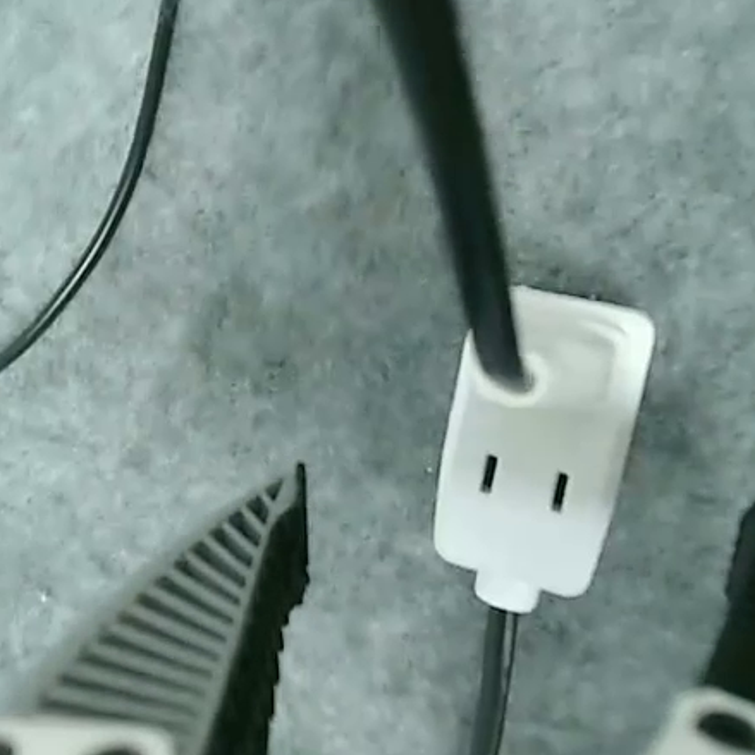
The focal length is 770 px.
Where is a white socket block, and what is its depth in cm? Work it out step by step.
Pixel: (534, 460)
Edges: (498, 606), (570, 296)
Apparent size = √((570 - 498)² + (606 - 296)²) = 318 px
True size ≈ 6.2 cm
Distance = focal length × true size / apparent size = 770 × 6.2 / 318 = 15.0 cm
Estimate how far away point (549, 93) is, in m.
0.14
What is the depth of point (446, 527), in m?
0.15
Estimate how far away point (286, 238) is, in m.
0.17
